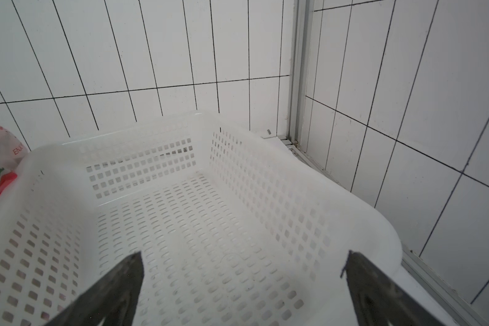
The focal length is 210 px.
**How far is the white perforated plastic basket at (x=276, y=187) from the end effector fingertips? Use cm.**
About 16.2 centimetres from the white perforated plastic basket at (x=276, y=187).

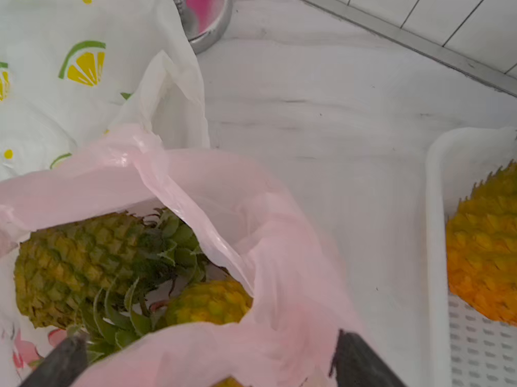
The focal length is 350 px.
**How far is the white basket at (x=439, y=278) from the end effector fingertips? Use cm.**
About 27.5 centimetres from the white basket at (x=439, y=278).

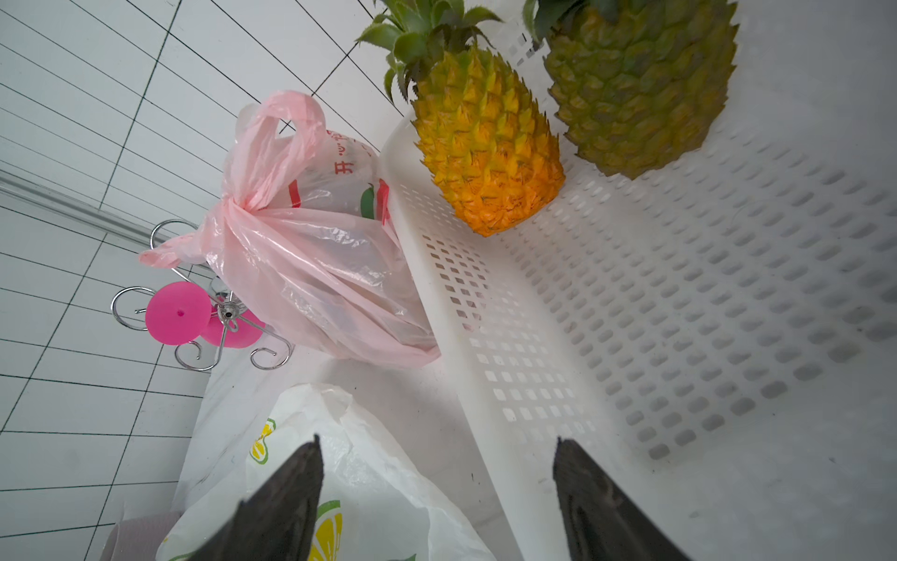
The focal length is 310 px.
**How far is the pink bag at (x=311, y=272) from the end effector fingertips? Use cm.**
About 17.7 centimetres from the pink bag at (x=311, y=272).

